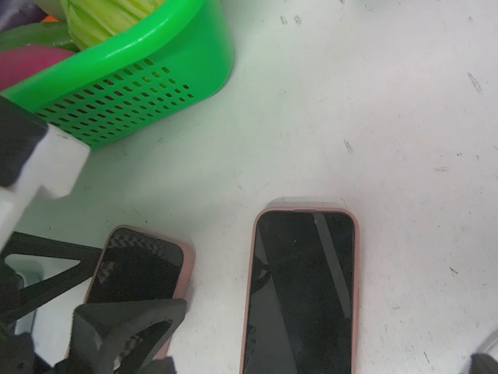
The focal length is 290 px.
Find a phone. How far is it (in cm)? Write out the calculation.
Pixel: (300, 332)
Edge pixels: (244, 328), (356, 332)
Size in pixels = √((356 − 244)² + (332 − 328)²) = 112 px
Physical size ≈ 7.1 cm
Depth = focal length × physical size / size in pixels = 290 × 7.1 / 112 = 18.4 cm
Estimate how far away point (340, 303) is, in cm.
18.5
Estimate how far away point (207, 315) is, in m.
0.204
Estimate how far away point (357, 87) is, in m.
0.224
